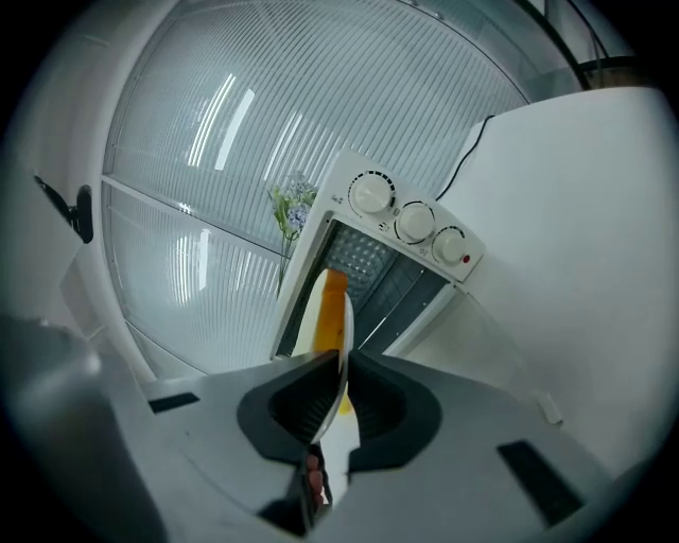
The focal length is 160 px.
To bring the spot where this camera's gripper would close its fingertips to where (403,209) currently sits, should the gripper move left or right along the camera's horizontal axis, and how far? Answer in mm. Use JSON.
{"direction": "right", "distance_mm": 81}

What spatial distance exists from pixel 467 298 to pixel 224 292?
2.468 ft

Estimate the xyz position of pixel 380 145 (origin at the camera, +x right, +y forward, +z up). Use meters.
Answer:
(0.108, 0.371, 0.347)

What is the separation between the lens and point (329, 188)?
0.548 feet

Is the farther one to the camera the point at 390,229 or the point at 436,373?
the point at 390,229

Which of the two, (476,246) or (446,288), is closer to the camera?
(476,246)

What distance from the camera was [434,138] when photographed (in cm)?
34.9

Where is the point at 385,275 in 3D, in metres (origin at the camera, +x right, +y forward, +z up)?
(0.126, 0.447, -0.012)

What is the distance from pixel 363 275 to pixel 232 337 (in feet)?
2.320

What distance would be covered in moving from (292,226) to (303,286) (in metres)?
0.101

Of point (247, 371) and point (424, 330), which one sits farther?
point (424, 330)

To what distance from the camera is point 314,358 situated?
0.283ft

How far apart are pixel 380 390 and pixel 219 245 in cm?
62.6

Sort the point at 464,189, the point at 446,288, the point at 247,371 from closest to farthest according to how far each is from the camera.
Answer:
the point at 247,371 < the point at 446,288 < the point at 464,189

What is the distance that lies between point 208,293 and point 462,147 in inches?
41.07

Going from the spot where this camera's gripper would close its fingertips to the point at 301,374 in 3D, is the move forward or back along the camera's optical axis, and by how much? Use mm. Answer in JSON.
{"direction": "back", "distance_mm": 40}

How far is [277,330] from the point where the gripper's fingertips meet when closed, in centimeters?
20.5

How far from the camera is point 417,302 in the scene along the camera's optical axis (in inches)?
10.10

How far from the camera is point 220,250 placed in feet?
1.597

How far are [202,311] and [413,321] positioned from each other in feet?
2.833

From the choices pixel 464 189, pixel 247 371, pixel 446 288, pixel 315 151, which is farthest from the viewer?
pixel 315 151

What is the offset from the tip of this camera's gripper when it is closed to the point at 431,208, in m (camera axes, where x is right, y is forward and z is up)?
(0.118, 0.068, 0.130)

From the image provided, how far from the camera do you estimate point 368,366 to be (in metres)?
0.080

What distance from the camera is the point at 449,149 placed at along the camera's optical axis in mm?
354

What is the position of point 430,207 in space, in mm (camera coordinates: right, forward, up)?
(109, 174, 78)

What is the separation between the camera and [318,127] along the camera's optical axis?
353 millimetres

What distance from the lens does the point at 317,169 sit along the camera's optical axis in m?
0.403
